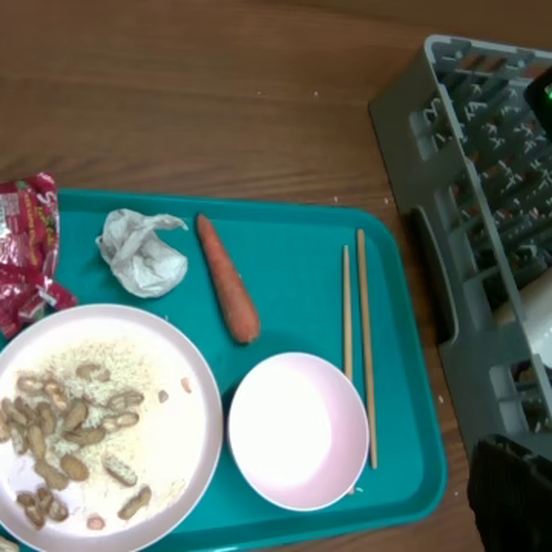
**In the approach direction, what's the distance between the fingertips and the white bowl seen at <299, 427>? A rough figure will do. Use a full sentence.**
Looking down the gripper's axis, the fingertips are behind the white bowl seen at <299, 427> by 26 centimeters.

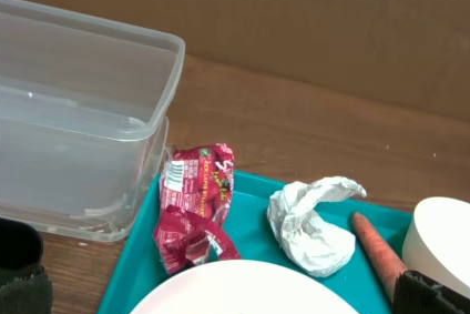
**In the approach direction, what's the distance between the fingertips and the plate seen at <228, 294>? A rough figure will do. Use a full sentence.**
Looking down the gripper's axis, the fingertips are behind the plate seen at <228, 294> by 11 centimeters.

